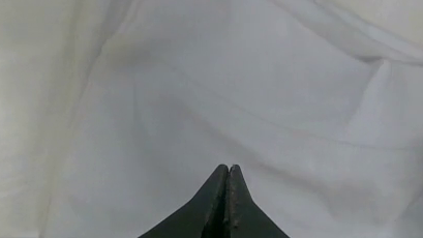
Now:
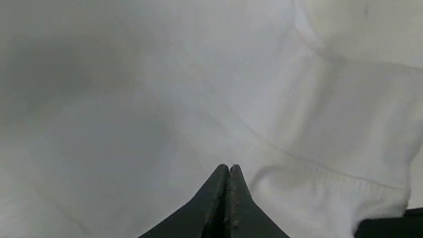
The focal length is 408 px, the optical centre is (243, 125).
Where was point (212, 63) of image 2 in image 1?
[301, 187]
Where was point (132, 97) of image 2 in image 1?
hidden
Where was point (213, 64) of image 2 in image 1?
[302, 188]
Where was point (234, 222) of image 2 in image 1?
on the gripper
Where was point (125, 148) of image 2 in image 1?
out of view
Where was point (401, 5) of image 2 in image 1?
out of view
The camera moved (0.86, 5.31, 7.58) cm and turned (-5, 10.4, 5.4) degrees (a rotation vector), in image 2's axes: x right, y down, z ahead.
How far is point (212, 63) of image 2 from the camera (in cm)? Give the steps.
In image 1: (301, 187)
Lens distortion: small
Without the rotation = (301, 187) rotated by (5, -10.4, -5.4) degrees = (230, 148)
Parallax in y = 148 - 63 = 85 px
Pixels from centre = 148 - 125 = 23 px
Depth = (focal length · move down - pixels from centre · move ahead) / parallax = (408 · 5.31 - 23 · 7.58) / 85 = (2166.48 - 174.34) / 85 = 1992.14 / 85 = 23.4 cm
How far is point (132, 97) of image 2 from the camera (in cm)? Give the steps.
In image 1: hidden, so can't triangulate
Depth ≈ 20.6 cm
